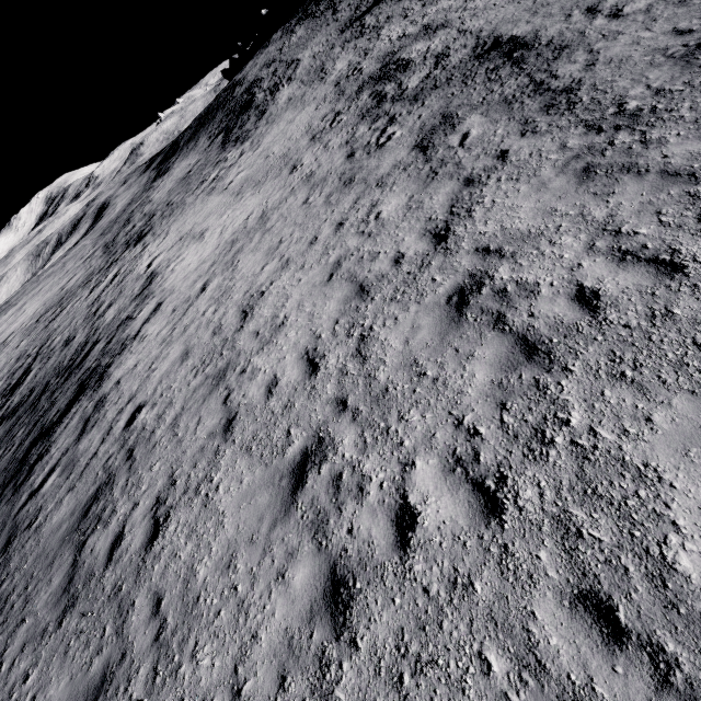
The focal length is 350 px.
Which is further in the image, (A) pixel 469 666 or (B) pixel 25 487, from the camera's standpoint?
(B) pixel 25 487

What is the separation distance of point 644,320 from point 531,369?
1.49 m

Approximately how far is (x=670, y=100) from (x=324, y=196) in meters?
9.94

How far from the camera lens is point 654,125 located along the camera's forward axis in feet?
22.8

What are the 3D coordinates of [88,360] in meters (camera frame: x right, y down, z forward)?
(-11.00, 0.44, 14.70)

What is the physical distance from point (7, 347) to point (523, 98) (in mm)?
34938

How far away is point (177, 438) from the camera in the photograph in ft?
25.8

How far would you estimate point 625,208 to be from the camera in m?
5.90

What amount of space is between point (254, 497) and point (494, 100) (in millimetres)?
13718

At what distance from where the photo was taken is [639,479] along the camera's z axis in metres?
3.52

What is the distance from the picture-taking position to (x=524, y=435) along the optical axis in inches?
170

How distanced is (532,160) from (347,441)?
7780mm

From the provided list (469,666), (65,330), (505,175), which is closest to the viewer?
(469,666)

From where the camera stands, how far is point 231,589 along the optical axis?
16.0 feet

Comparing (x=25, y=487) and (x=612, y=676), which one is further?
(x=25, y=487)

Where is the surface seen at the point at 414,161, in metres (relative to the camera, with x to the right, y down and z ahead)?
(2.11, -6.21, 11.52)

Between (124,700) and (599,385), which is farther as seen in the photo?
(124,700)

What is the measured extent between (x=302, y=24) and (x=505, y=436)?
6432 centimetres

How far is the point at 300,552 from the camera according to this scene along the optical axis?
4.74 m

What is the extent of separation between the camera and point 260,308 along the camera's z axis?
10.1 meters

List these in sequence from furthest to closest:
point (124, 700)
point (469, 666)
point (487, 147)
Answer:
point (487, 147), point (124, 700), point (469, 666)

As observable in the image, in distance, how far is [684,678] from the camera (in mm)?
2641

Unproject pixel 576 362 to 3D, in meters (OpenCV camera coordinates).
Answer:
(2.97, 0.15, 4.60)
